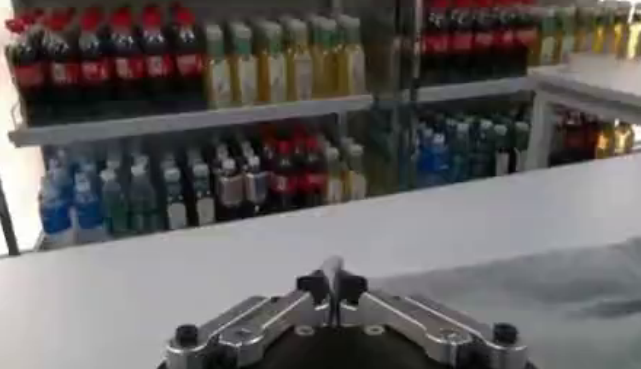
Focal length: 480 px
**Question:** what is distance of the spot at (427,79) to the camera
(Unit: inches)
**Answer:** Roughly 54.4 inches.

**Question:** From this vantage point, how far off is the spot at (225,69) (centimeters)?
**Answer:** Roughly 117.8 centimeters.

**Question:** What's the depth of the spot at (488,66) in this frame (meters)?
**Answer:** Roughly 1.437 meters.

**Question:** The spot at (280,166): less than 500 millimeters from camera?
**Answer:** No.

